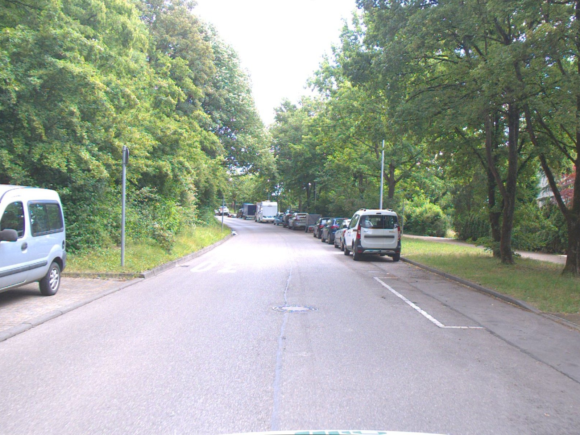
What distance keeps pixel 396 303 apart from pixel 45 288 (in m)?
6.18

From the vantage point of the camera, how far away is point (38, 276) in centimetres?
981

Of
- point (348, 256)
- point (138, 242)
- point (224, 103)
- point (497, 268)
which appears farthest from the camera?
point (224, 103)

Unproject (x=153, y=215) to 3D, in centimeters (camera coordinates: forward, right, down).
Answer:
(2076, -480, -6)

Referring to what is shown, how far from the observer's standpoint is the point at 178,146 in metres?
21.9

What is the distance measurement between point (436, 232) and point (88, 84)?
114 feet

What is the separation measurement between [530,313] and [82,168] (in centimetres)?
1138

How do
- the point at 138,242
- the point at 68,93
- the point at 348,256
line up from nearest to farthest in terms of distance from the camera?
1. the point at 68,93
2. the point at 138,242
3. the point at 348,256

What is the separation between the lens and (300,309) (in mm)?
9746

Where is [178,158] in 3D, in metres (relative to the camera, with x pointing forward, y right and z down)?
(21.42, -4.04, -2.02)

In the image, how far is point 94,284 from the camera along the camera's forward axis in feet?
41.1

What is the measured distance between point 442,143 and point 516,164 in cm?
255

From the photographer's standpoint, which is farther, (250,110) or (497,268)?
(250,110)

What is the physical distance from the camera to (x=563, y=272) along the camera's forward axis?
45.6 feet

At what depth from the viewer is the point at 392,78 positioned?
649 inches

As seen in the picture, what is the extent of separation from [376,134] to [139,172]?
287 inches

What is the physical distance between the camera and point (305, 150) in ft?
172

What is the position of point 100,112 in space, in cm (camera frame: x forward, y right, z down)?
(1665, -533, -280)

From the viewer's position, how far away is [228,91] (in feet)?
161

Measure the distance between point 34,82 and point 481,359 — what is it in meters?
11.8

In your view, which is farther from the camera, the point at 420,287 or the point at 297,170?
the point at 297,170

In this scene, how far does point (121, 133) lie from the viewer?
55.0 ft

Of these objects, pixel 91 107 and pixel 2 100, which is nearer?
pixel 2 100
